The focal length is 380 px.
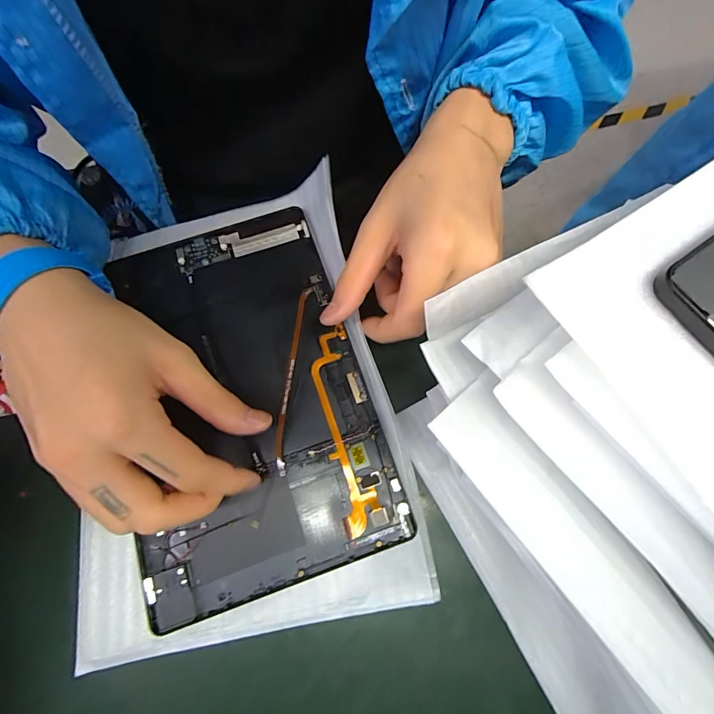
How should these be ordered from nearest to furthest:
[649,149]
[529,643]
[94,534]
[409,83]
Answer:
[529,643] → [94,534] → [409,83] → [649,149]

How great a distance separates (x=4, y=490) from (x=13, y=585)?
54 millimetres

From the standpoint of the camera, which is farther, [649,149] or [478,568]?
[649,149]

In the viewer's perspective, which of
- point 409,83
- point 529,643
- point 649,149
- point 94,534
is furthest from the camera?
point 649,149

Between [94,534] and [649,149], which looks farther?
[649,149]

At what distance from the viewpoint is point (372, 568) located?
8.44 inches

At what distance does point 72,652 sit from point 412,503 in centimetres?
19.8

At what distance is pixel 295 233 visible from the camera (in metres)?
0.28

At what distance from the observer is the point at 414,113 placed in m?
0.27

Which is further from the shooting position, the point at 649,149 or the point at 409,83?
the point at 649,149

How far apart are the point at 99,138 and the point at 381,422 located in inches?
9.96

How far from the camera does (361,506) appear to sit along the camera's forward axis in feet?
0.73

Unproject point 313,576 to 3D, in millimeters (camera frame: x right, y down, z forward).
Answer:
(-24, 122, 213)

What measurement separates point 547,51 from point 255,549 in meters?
0.33

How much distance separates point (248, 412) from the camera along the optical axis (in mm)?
214

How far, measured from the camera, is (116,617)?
0.21 m

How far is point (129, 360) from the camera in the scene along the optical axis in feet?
0.58

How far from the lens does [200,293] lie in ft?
0.88

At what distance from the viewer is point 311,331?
0.26 m

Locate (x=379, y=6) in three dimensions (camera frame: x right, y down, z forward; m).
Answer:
(0.011, -0.170, 0.185)

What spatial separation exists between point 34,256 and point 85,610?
18.8 cm

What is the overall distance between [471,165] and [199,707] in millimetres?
328

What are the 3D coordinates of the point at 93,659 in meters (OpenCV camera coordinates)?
(-0.137, 0.158, 0.199)
